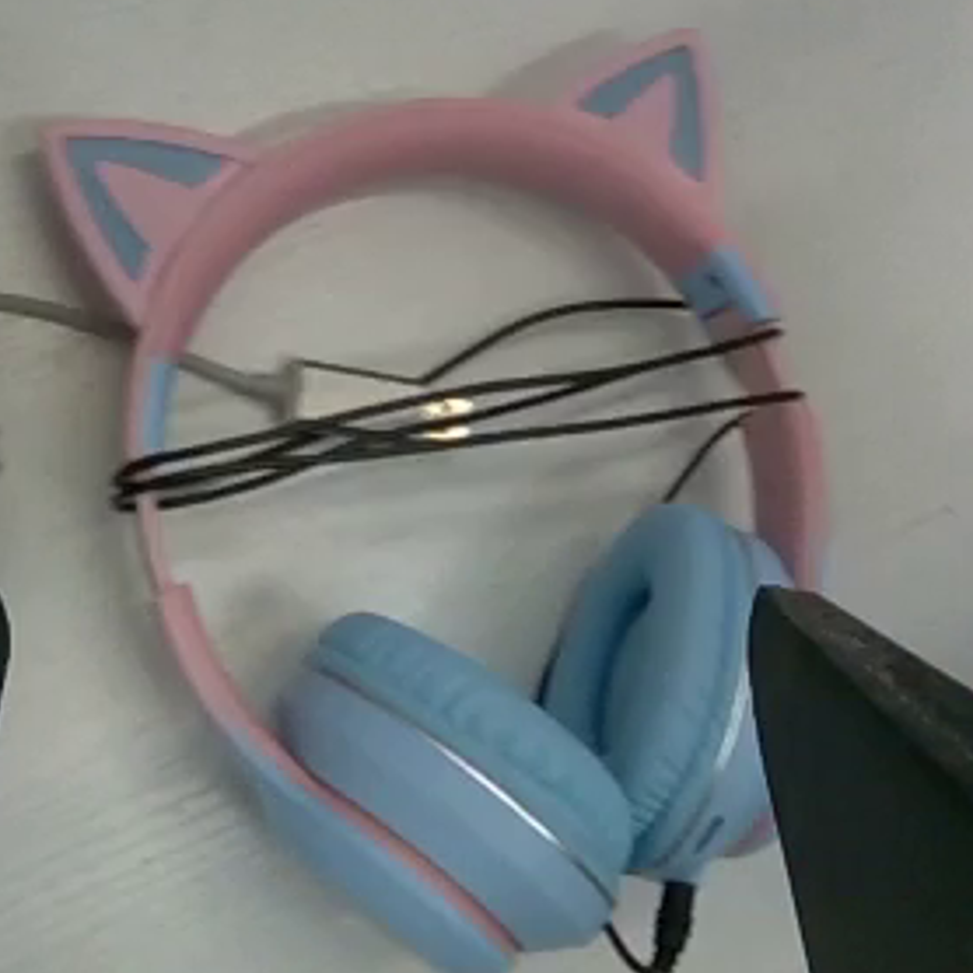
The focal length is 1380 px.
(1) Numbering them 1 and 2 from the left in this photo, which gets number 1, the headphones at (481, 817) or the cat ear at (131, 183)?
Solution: the cat ear
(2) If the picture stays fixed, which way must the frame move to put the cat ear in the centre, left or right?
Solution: left
